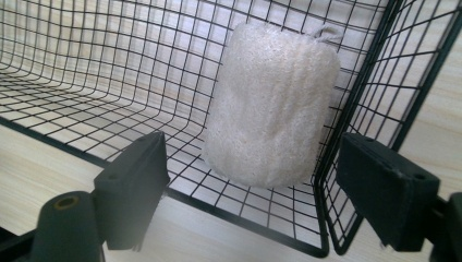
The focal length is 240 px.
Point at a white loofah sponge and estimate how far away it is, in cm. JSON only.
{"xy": [279, 68], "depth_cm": 10.8}
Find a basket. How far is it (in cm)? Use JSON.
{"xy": [109, 62], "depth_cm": 20.3}
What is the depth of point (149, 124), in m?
0.204
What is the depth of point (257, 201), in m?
0.191
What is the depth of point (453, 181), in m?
0.152
